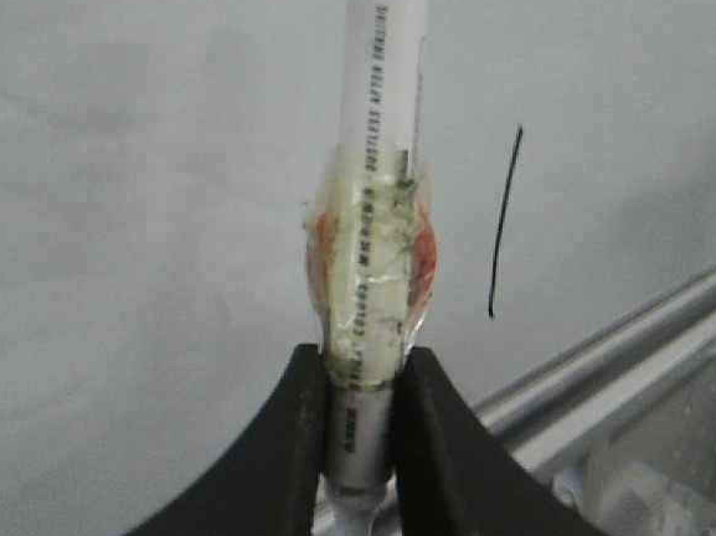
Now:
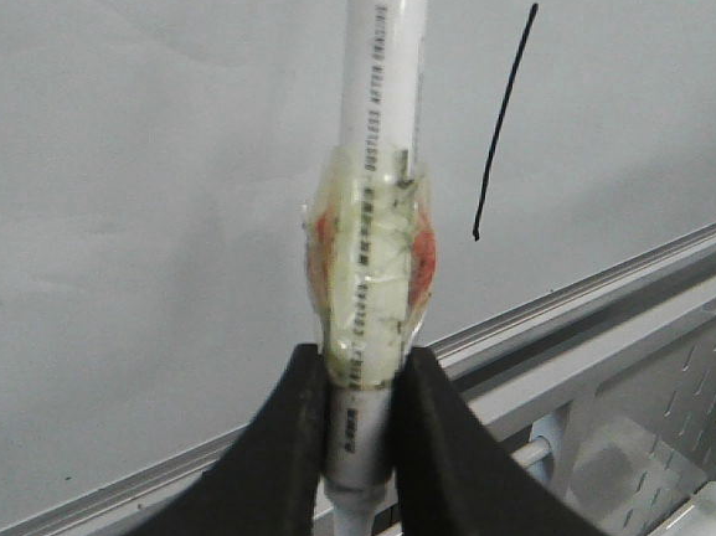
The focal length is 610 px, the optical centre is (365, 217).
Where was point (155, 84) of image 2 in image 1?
[238, 231]
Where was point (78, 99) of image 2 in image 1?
[182, 252]
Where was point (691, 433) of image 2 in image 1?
[702, 471]
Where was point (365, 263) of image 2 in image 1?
moved
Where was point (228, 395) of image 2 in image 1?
hidden
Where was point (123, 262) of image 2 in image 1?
[212, 376]
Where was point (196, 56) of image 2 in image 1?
[267, 205]
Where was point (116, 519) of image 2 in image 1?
out of view
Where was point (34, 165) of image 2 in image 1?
[149, 307]
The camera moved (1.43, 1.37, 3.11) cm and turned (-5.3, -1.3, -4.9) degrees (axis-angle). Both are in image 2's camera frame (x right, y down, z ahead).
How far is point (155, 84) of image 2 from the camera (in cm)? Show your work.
Same point in image 1: (238, 231)
Lens distortion: small
Corrected for the turn = (238, 231) rotated by (5.3, 1.3, 4.9) degrees = (254, 164)
Disparity in x = 254 - 155 = 99 px
Pixels from centre = 254 - 365 = -111 px
Depth = (focal length · move right - pixels from centre · move ahead) / disparity = (610 · 1.43 - (-111) · 3.11) / 99 = (872.3 - (-345.21)) / 99 = 1217.51 / 99 = 12.3 cm
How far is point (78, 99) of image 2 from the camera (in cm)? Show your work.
Same point in image 1: (182, 252)
Lens distortion: small
Corrected for the turn = (182, 252) rotated by (5.3, 1.3, 4.9) degrees = (197, 180)
Disparity in x = 197 - 78 = 119 px
Pixels from centre = 197 - 365 = -168 px
Depth = (focal length · move right - pixels from centre · move ahead) / disparity = (610 · 1.43 - (-168) · 3.11) / 119 = (872.3 - (-522.48)) / 119 = 1394.78 / 119 = 11.7 cm
